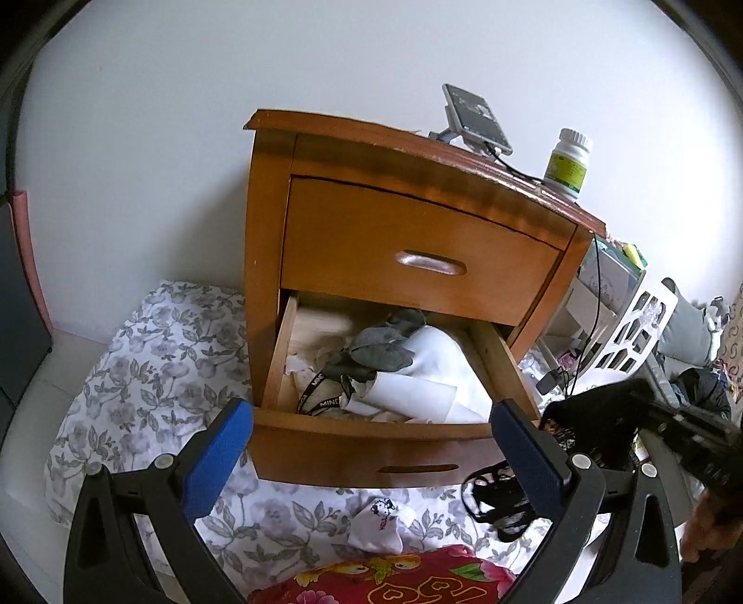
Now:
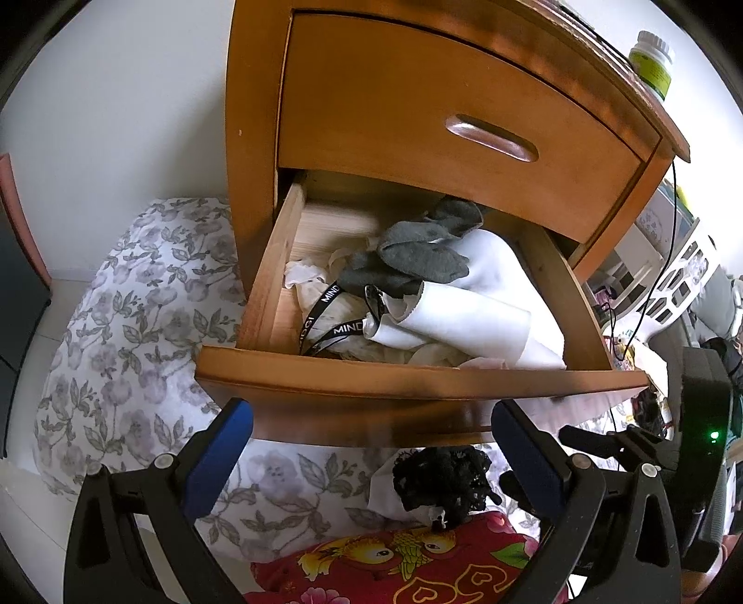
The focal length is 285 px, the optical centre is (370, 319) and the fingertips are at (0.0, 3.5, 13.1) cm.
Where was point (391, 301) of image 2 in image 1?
[357, 384]
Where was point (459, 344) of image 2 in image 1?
[402, 411]
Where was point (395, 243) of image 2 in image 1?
[359, 347]
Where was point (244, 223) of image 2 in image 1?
[255, 325]
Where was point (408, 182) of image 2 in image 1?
[372, 299]
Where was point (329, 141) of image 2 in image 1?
[317, 272]
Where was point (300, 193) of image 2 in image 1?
[295, 303]
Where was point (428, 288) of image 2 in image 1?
[380, 376]
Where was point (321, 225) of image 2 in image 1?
[310, 326]
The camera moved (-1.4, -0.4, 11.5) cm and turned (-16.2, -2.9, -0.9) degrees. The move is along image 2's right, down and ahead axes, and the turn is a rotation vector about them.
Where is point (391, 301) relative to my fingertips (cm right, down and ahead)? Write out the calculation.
In image 1: (357, 384)
Lens distortion: small
Without the rotation = (357, 384) rotated by (16.2, 2.9, 0.9) degrees = (371, 302)
Parallax in x = 371 − 391 = -20 px
Pixels from centre = 371 − 370 = 1 px
Depth = (focal length × move right − pixels from centre × move ahead) / parallax = (285 × (-1.4) − 1 × 11.5) / (-20) = (-399 − 11.5) / (-20) = -410.5 / (-20) = 20.5 cm
Right of the camera = (x − centre x) × depth / focal length = (391 − 370) × 20.5 / 285 = 1.5 cm
Down from the camera = (y − centre y) × depth / focal length = (301 − 319) × 20.5 / 285 = -1.3 cm
Offset = (right, down, depth) − fingertips = (1.5, -1.3, 20.5) − (0.0, 3.5, 13.1) = (1.5, -4.8, 7.4) cm
If I closed now, would that point be between the fingertips? no
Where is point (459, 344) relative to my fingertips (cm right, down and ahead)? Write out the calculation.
In image 1: (402, 411)
Lens distortion: small
Without the rotation = (402, 411) rotated by (16.2, 2.9, 0.9) degrees = (414, 328)
Parallax in x = 414 − 459 = -45 px
Pixels from centre = 414 − 370 = 44 px
Depth = (focal length × move right − pixels from centre × move ahead) / parallax = (285 × (-1.4) − 44 × 11.5) / (-45) = (-399 − 506) / (-45) = -905 / (-45) = 20.1 cm
Right of the camera ≈ 6.5 cm
Down from the camera ≈ 1.8 cm
Offset = (right, down, depth) − fingertips = (6.5, 1.8, 20.1) − (0.0, 3.5, 13.1) = (6.5, -1.7, 7.0) cm
If I closed now, would that point be between the fingertips? no
